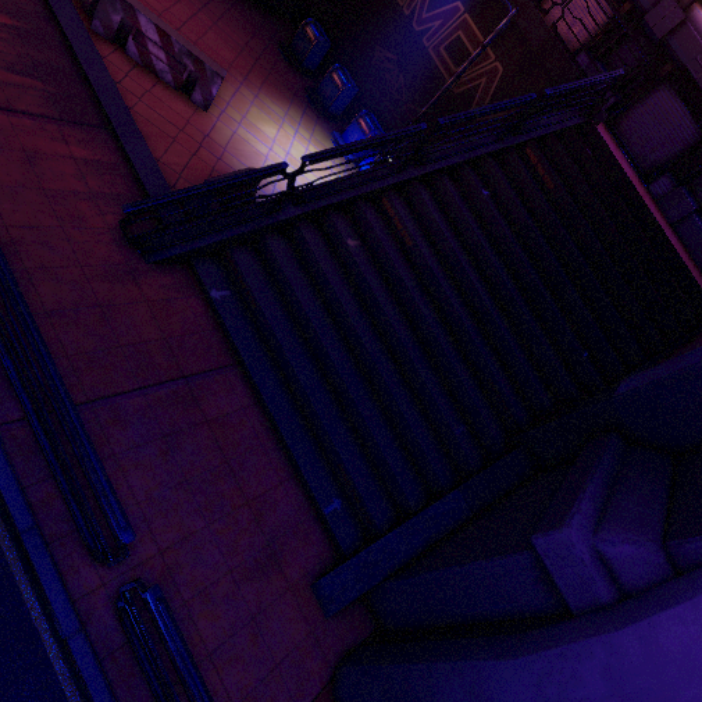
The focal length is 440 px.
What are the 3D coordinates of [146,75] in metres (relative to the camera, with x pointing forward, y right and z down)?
(10.02, -4.34, -5.83)

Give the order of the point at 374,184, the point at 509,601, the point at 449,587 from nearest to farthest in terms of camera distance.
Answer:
1. the point at 509,601
2. the point at 449,587
3. the point at 374,184

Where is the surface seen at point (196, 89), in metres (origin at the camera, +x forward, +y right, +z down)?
(10.39, -3.41, -5.78)

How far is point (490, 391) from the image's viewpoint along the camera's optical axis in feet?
29.2

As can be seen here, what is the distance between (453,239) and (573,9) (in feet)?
40.2

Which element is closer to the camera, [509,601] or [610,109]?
[509,601]

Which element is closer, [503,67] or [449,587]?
[449,587]

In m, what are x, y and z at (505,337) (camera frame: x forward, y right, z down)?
(9.13, 3.20, -0.27)

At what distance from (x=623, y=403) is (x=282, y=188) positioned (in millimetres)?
8890

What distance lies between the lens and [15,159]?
7.12 meters

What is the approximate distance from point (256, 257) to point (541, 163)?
287 inches

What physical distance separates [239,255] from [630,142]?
47.4ft

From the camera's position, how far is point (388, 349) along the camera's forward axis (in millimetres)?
8800

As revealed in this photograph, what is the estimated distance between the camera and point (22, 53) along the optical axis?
323 inches

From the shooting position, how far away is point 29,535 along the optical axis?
493cm

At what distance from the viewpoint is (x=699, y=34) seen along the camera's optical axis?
13.5 meters

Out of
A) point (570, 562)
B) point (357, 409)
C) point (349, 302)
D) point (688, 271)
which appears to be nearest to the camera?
point (570, 562)

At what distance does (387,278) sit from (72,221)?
5488 mm

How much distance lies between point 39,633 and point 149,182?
7166 mm

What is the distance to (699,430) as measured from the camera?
21.5 feet

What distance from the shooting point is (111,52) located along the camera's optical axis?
9.67 meters

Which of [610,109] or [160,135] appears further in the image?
[610,109]

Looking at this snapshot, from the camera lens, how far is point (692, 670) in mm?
3669
